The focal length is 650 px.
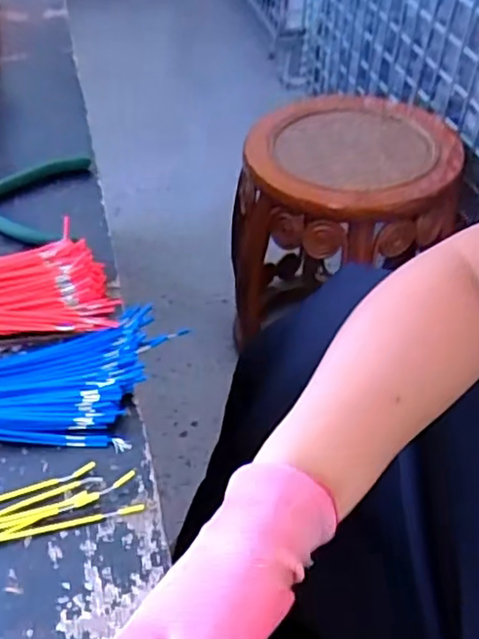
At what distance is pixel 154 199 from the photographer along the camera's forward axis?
165.0cm

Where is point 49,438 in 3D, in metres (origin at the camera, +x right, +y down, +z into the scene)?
(-0.124, 0.077, 0.409)

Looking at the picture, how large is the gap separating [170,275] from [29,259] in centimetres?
91.4

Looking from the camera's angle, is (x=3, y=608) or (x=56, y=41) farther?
(x=56, y=41)

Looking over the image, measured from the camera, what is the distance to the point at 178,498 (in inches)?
40.49

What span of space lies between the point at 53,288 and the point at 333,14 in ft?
3.822

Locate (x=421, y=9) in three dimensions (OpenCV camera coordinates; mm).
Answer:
(267, -454, 1176)

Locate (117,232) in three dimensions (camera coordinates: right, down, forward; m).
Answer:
(-0.276, -0.183, 1.507)

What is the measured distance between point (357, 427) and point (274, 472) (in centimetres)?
5.8

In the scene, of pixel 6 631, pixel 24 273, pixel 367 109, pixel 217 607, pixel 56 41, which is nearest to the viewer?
pixel 217 607

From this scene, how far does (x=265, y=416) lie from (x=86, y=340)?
18.4cm

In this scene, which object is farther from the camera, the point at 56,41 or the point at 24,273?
the point at 56,41

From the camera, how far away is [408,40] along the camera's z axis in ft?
4.001

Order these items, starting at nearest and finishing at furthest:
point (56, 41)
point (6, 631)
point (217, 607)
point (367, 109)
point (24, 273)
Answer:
point (217, 607) < point (6, 631) < point (24, 273) < point (56, 41) < point (367, 109)

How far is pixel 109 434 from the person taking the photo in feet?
1.362

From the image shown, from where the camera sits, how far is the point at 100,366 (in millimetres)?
450

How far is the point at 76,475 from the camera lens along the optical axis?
390 millimetres

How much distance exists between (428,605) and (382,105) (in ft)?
3.019

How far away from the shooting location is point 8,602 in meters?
0.327

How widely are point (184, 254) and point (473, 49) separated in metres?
0.638

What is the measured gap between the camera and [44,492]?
14.99 inches

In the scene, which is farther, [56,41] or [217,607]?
[56,41]

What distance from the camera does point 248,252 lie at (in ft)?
3.534
